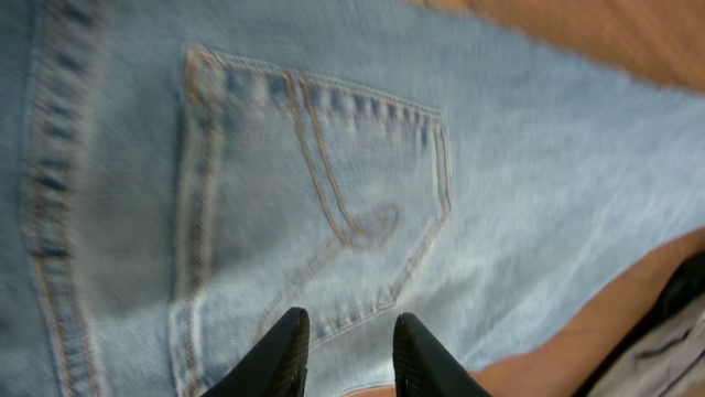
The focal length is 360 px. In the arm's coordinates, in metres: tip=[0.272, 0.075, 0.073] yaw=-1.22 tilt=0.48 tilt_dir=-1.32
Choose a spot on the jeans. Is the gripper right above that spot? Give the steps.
Jeans: at (350, 159)
Going straight down, the gripper lands at: (274, 206)
Gap right in the picture: about 0.038 m
Gap up in the picture: about 0.014 m
Picture right, in the arm's axes = (cos(yaw), sin(yaw)) = (cos(-1.22), sin(-1.22)) = (0.344, -0.939)
Picture up, in the arm's axes = (-sin(yaw), cos(yaw)) = (0.939, 0.344)
Move = gap right * picture right + gap up * picture up = 0.038 * (0.344, -0.939) + 0.014 * (0.939, 0.344) = (0.026, -0.031) m
New position = tip + move = (0.272, 0.075) + (0.026, -0.031) = (0.298, 0.044) m
Distance to move = sqrt(0.026^2 + (-0.031)^2) = 0.040 m
Lined up (within 0.02 m)? 0.040 >= 0.02, so no
